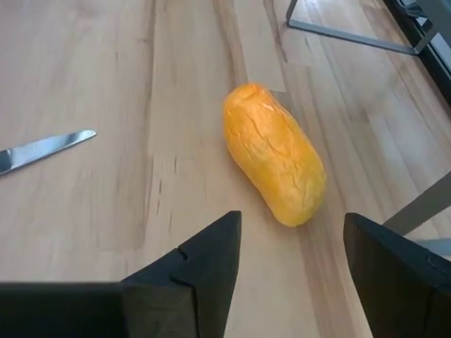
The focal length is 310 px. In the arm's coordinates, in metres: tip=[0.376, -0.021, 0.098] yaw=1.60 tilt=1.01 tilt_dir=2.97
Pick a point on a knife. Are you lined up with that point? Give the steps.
Knife: at (4, 161)
Spot straight below the gripper: (233, 298)
Offset right in the image: about -0.158 m
Offset up in the image: about 0.073 m
Image right, in the arm's axes = (cos(yaw), sin(yaw)) = (cos(1.60), sin(1.60)) = (-0.029, 1.000)
Image up, in the arm's axes = (-sin(yaw), cos(yaw)) = (-1.000, -0.029)
Move = offset right * image right + offset up * image up = -0.158 * (-0.029, 1.000) + 0.073 * (-1.000, -0.029) = (-0.068, -0.160) m
Target = tip + move = (0.376, -0.021) + (-0.068, -0.160) = (0.308, -0.181) m
Distance to move = sqrt((-0.068)^2 + (-0.160)^2) = 0.174 m
Lined up (within 0.02 m)? 0.174 >= 0.02, so no
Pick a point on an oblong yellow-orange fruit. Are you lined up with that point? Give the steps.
Oblong yellow-orange fruit: at (271, 149)
Spot straight below the gripper: (233, 298)
Offset right in the image: about 0.011 m
Offset up in the image: about 0.090 m
Image right, in the arm's axes = (cos(yaw), sin(yaw)) = (cos(1.60), sin(1.60)) = (-0.029, 1.000)
Image up, in the arm's axes = (-sin(yaw), cos(yaw)) = (-1.000, -0.029)
Move = offset right * image right + offset up * image up = 0.011 * (-0.029, 1.000) + 0.090 * (-1.000, -0.029) = (-0.090, 0.008) m
Target = tip + move = (0.376, -0.021) + (-0.090, 0.008) = (0.286, -0.013) m
Distance to move = sqrt((-0.090)^2 + 0.008^2) = 0.090 m
Lined up (within 0.02 m)? 0.090 >= 0.02, so no
